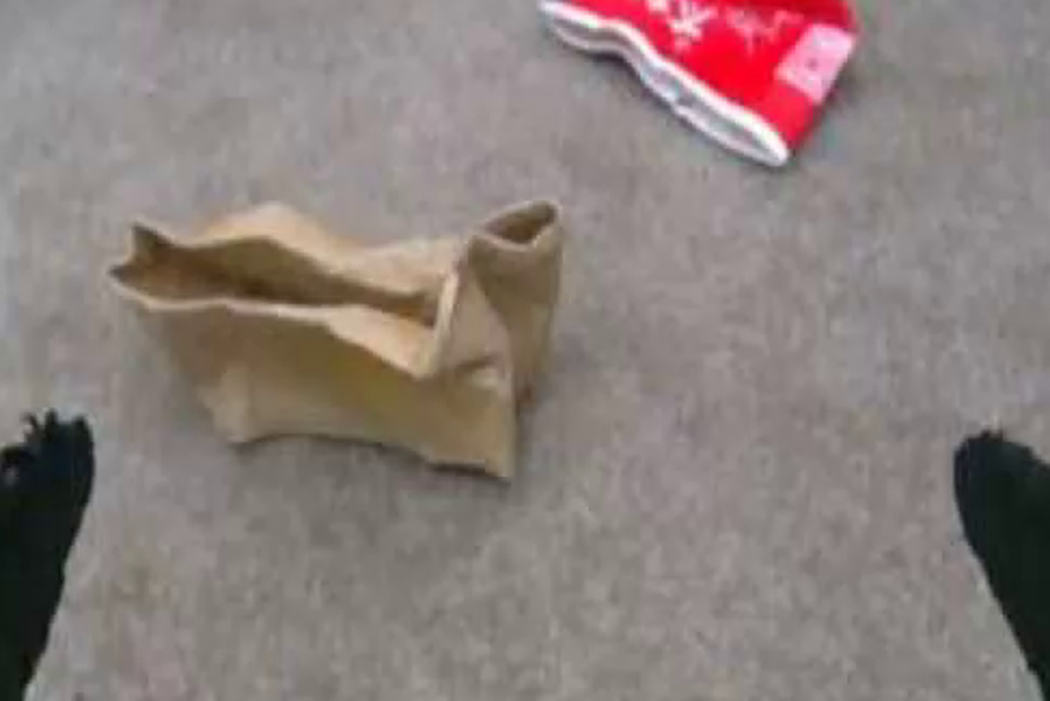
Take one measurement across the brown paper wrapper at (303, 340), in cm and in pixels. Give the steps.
Real span ≈ 16.2 cm
Opposite edges: (158, 340), (550, 340)
Span in the image = 550 - 158 = 392 px
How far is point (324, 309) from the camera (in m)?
0.430
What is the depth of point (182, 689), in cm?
39.6
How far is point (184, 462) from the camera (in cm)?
46.1
